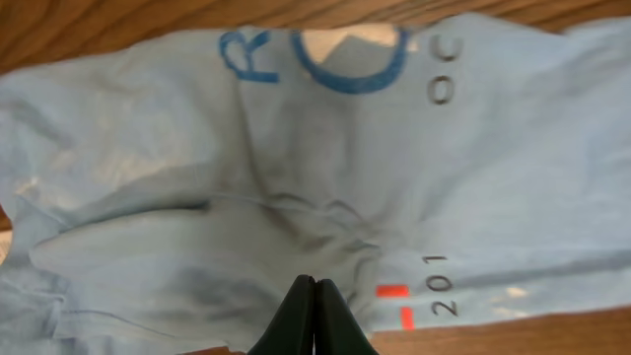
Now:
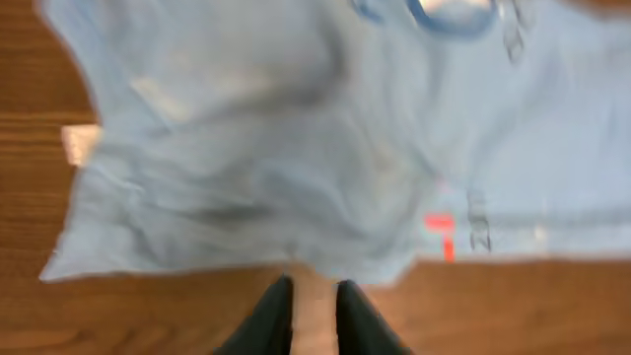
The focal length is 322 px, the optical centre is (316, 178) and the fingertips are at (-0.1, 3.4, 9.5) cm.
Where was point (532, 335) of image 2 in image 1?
out of view
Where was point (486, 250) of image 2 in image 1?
[452, 315]
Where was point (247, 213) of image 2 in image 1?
[180, 312]
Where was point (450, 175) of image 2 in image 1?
[397, 241]
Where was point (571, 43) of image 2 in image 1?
[516, 69]
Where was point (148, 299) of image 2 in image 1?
out of view
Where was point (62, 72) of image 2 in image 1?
out of view
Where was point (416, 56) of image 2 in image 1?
[320, 114]
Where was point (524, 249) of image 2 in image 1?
[498, 312]
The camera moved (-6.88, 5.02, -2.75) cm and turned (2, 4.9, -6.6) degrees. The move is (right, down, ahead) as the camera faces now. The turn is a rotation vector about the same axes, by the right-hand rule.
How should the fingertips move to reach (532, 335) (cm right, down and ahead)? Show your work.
In image 1: out of view, so can't triangulate
Depth by eye ~ 25.3 cm
Right of the camera ~ 17.3 cm
Down from the camera ~ 12.6 cm
From the fingertips = (right, down, depth) - fingertips = (17.3, 12.6, 25.3) - (-0.1, 3.4, 9.5) = (17.4, 9.2, 15.8) cm
Between the fingers? no
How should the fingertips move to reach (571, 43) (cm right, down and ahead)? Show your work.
In image 1: (516, 69)
Lens distortion: small
With the camera's turn undone = (516, 69) rotated by (-2, -4.9, 6.6) degrees = (488, 107)
Disparity in x = 488 - 571 = -83 px
Pixels from centre = 488 - 316 = 172 px
Depth = (focal length * move right - pixels from centre * move ahead) / disparity = (322 * (-6.88) - 172 * (-2.75)) / (-83) = (-2215.36 - (-473)) / (-83) = -1742.36 / (-83) = 21.0 cm
Right of the camera ~ 16.8 cm
Down from the camera ~ -9.0 cm
From the fingertips = (right, down, depth) - fingertips = (16.8, -9.0, 21.0) - (-0.1, 3.4, 9.5) = (16.9, -12.4, 11.5) cm
Between the fingers? no
